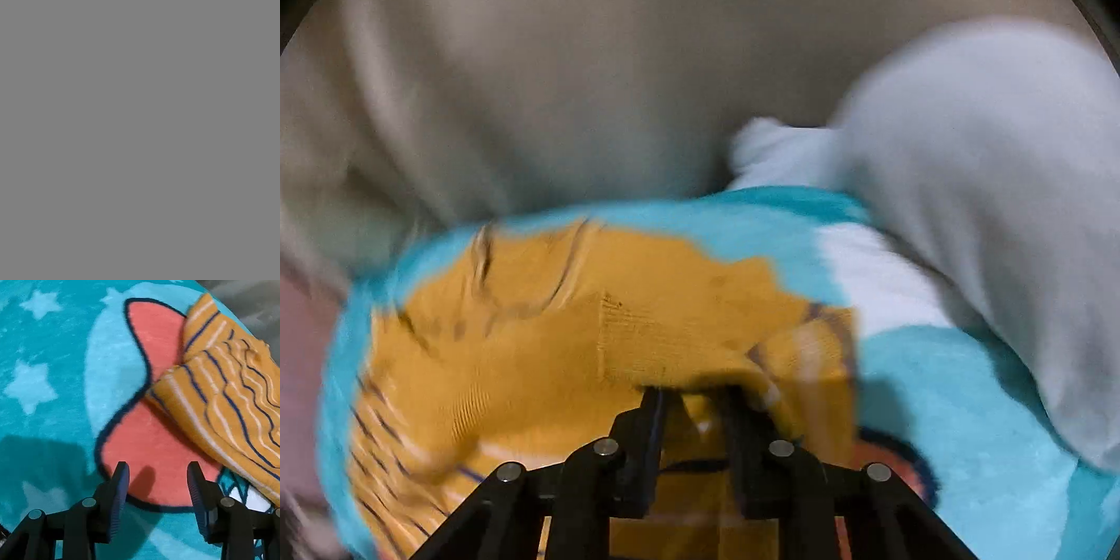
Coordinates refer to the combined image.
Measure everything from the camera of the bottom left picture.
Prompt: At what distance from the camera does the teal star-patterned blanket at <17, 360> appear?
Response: 14.9 cm

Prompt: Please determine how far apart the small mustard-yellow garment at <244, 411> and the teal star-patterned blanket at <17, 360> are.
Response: 26.1 cm

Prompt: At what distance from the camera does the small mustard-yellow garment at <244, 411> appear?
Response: 20.1 cm

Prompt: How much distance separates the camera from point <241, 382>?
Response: 21.3 cm

